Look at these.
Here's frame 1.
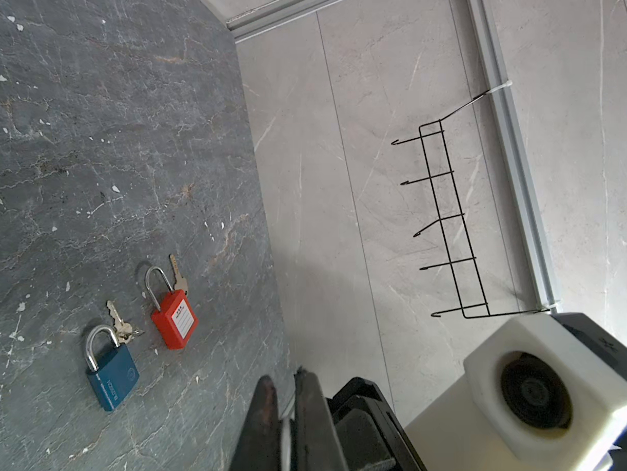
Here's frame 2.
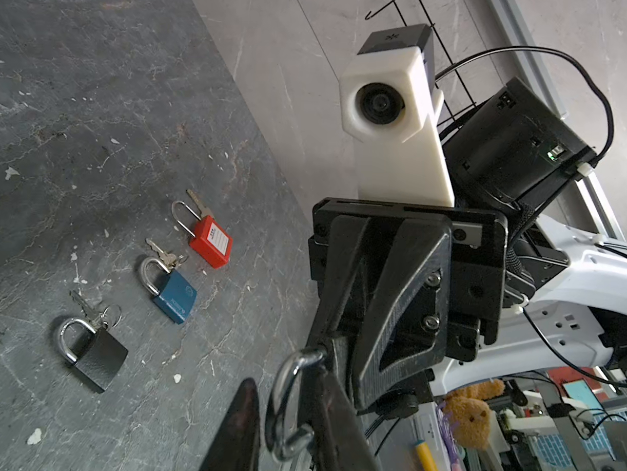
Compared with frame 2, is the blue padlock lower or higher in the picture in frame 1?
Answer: Lower.
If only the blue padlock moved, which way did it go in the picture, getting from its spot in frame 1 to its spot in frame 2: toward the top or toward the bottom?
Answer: Toward the top.
